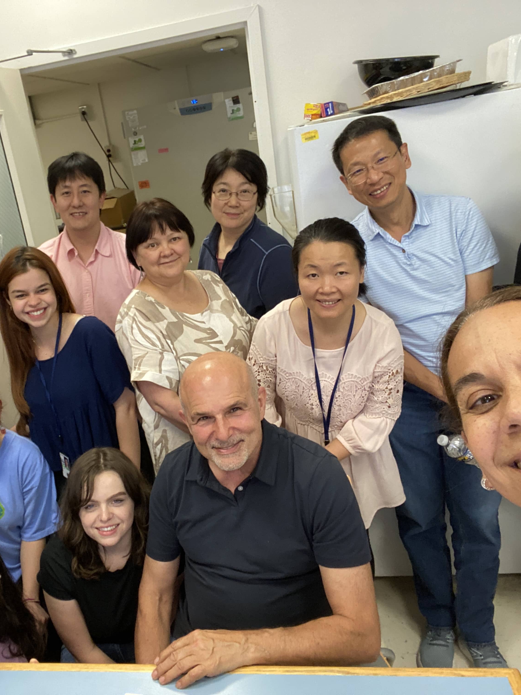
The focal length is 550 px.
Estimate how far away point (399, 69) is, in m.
2.26
